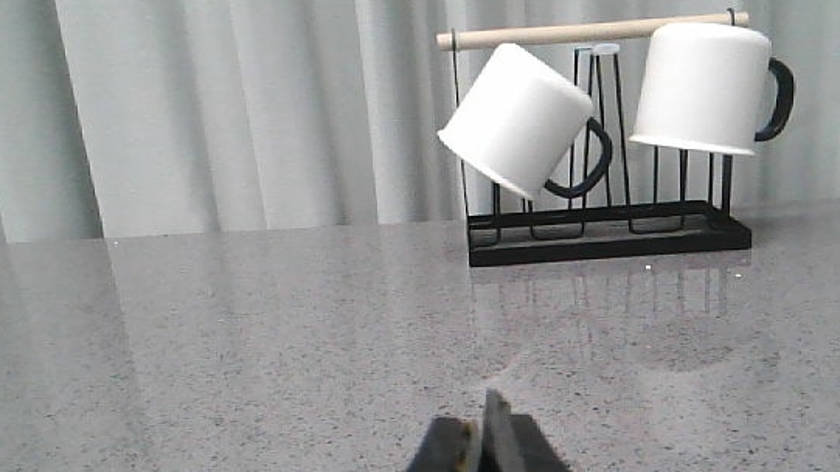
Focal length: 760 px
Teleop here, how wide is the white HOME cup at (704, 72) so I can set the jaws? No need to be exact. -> The width of the white HOME cup at (704, 72) is 8 cm.
